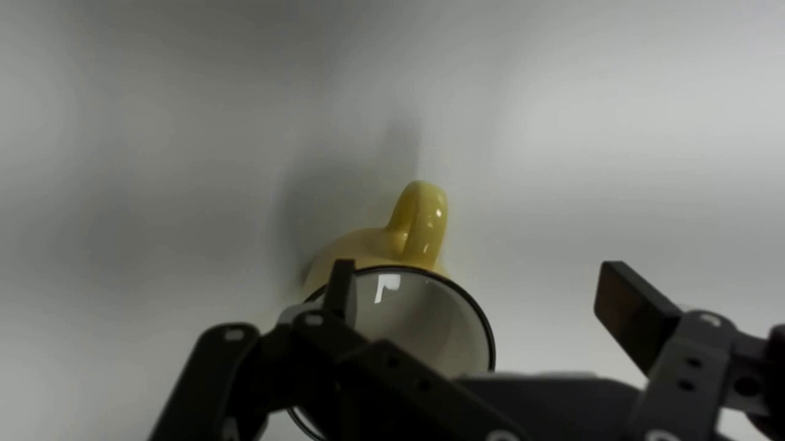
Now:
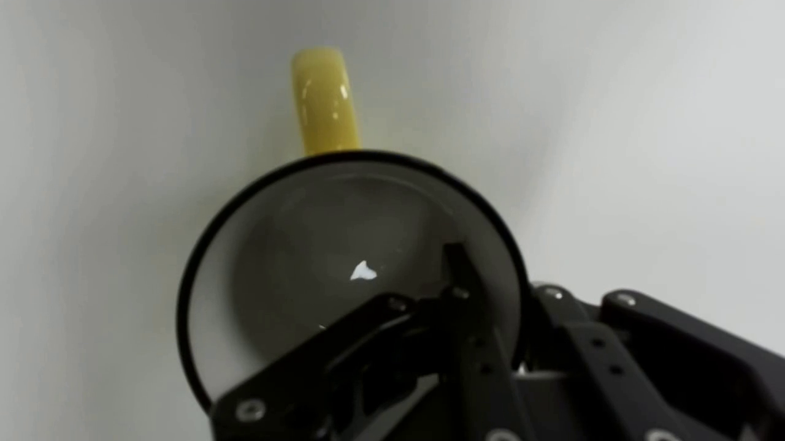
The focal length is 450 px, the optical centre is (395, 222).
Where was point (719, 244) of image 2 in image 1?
hidden
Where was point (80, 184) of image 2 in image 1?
[198, 311]
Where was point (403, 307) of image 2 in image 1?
on the gripper
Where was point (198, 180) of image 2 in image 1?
[277, 299]
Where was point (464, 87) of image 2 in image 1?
[456, 216]
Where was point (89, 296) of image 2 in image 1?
hidden
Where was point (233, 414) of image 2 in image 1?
on the gripper
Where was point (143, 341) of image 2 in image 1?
hidden
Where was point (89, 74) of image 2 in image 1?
[199, 241]
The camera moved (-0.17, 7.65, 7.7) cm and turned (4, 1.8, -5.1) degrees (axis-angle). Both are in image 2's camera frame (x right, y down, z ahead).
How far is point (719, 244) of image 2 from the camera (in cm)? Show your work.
In image 1: hidden, so can't triangulate
Depth ≈ 22.2 cm
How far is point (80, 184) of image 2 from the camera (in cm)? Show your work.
In image 1: (198, 311)
Lens distortion: small
Corrected for the turn = (198, 311) rotated by (-4, -1.8, 5.1) degrees = (169, 327)
Disparity in y = 327 - 184 = 143 px
Pixels from centre = 327 - 222 = 105 px
Depth = (focal length · move down - pixels from centre · move ahead) / disparity = (450 · 7.65 - 105 · 7.7) / 143 = (3442.5 - 808.5) / 143 = 2634 / 143 = 18.4 cm
